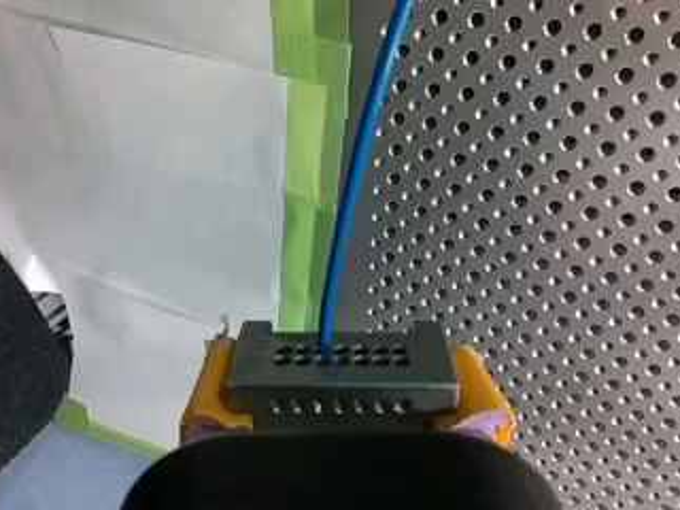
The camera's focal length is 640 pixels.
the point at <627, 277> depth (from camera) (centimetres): 38.9
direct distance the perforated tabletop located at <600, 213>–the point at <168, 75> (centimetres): 29.6
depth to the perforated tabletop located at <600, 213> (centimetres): 37.7
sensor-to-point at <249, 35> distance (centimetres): 40.6
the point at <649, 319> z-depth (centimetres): 39.7
